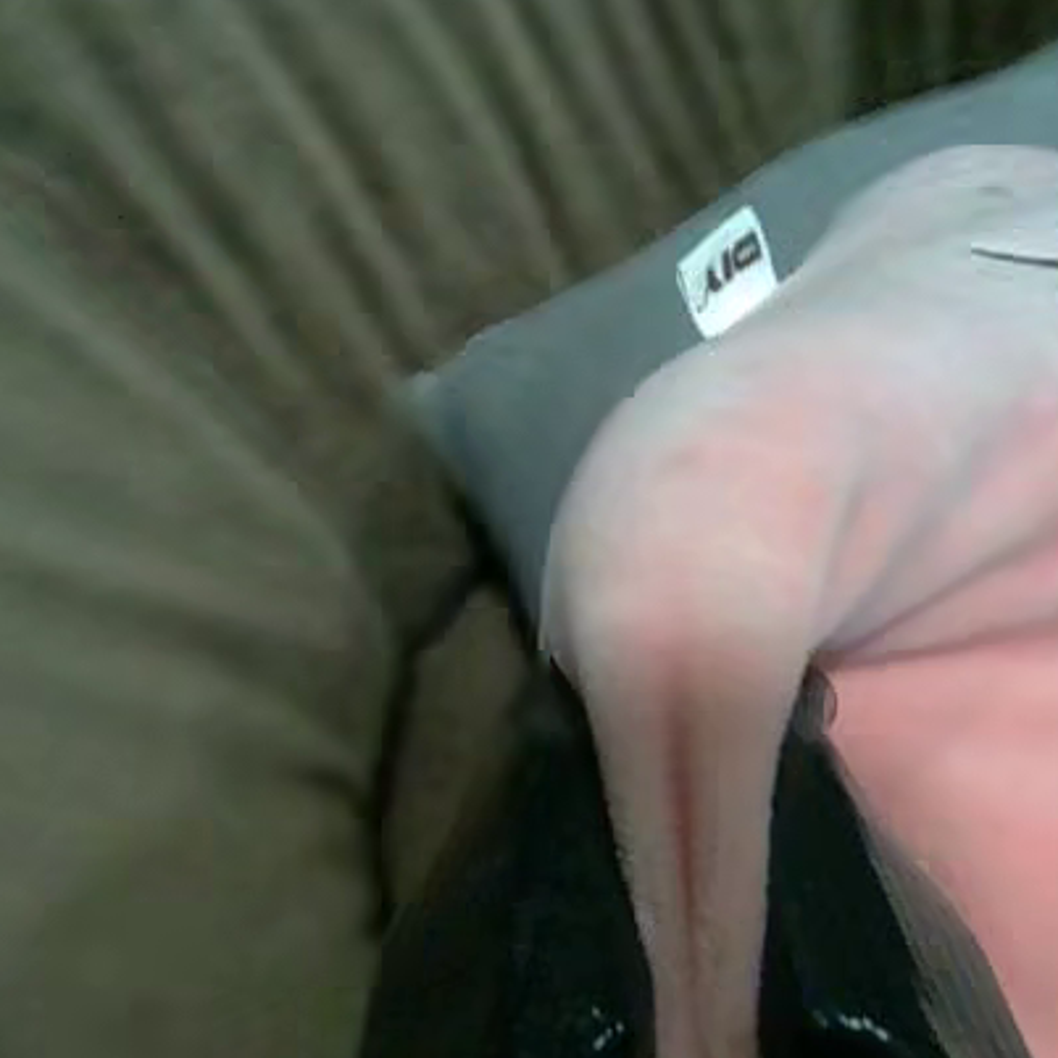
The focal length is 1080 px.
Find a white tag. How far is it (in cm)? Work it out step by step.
Location: (727, 269)
Opposite edges: (687, 305), (765, 243)
Apparent span = sqrt((765 - 687)^2 + (305 - 243)^2) = 100 px
Physical span ≈ 3.0 cm
Depth = focal length * physical span / apparent span = 1080 * 3.0 / 100 = 32.4 cm
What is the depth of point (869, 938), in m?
0.063
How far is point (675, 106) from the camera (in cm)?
47.7
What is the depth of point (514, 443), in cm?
33.6
